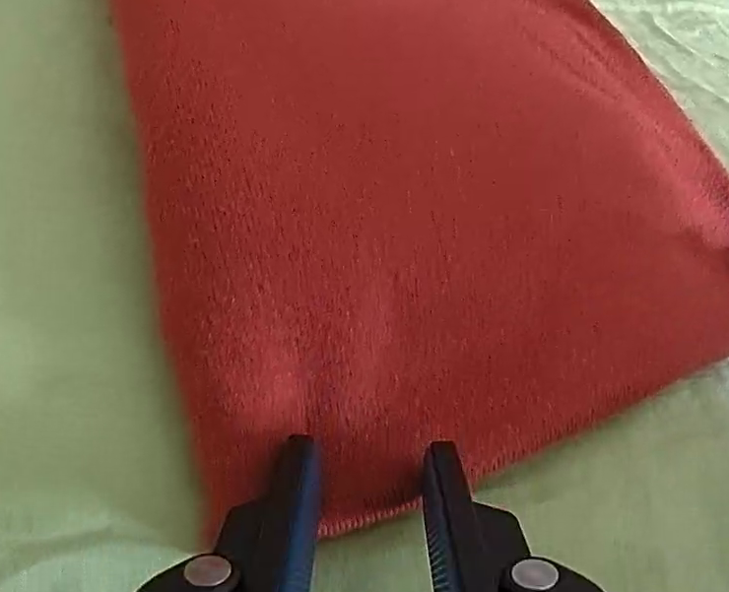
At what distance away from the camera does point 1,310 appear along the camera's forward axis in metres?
0.149

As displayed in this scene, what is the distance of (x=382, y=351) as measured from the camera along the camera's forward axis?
5.73 inches

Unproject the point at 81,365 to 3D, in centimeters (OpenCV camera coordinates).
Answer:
(-7.4, 1.8, 14.7)

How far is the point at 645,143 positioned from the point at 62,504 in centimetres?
23.0

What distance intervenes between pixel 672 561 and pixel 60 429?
0.175m

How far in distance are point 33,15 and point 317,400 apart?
226 mm

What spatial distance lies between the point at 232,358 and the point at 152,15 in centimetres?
12.7

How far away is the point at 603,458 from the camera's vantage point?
6.69 inches

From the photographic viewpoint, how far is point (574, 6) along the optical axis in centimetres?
27.3

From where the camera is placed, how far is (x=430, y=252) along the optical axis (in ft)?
0.531

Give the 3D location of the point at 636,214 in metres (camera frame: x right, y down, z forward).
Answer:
(0.094, -0.028, 0.194)

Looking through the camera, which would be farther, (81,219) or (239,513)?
(81,219)

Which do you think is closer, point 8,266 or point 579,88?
point 8,266

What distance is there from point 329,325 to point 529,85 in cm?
12.8

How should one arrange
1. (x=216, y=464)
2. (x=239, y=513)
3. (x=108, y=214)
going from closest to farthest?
1. (x=239, y=513)
2. (x=216, y=464)
3. (x=108, y=214)

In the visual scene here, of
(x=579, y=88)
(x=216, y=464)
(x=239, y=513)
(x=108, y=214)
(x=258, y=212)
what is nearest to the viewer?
(x=239, y=513)

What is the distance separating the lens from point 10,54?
0.210 metres

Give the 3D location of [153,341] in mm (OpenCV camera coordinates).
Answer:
(-57, 12, 157)

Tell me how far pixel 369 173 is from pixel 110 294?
80 millimetres

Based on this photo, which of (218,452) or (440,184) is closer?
(218,452)

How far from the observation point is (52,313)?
153mm

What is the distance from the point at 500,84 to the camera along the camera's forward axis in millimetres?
205

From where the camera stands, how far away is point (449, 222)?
16.8 centimetres
